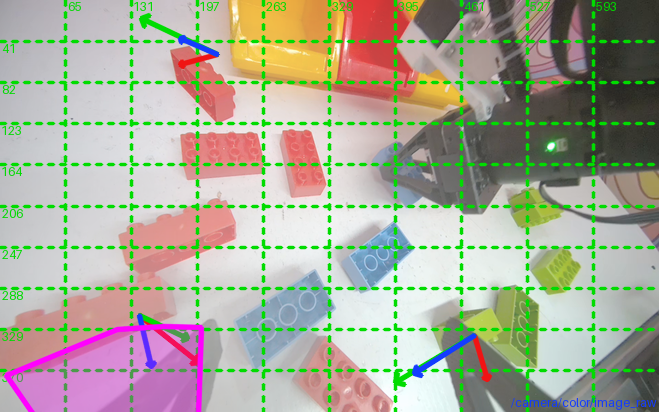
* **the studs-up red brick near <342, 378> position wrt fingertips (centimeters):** right 1, down 8, forward 3
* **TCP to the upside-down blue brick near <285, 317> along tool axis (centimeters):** 5
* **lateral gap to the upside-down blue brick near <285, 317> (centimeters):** left 3
